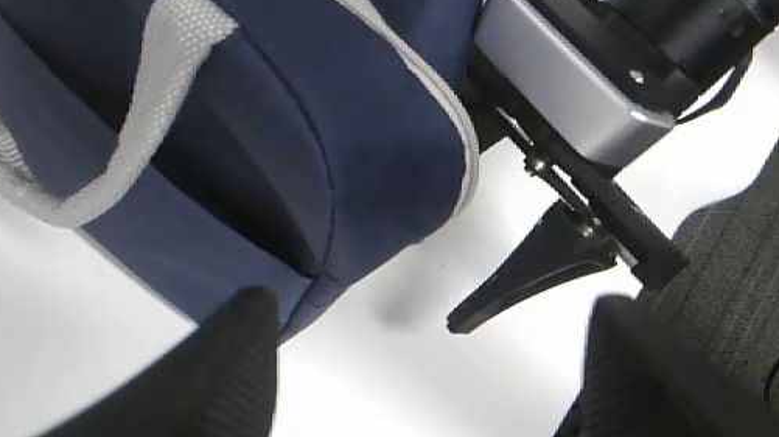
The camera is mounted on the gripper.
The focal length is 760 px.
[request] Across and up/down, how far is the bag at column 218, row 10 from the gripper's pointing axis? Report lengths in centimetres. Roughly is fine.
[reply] Left by 6 cm and up by 4 cm.
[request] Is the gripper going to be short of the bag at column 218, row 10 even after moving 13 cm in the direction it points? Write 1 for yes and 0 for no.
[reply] 0
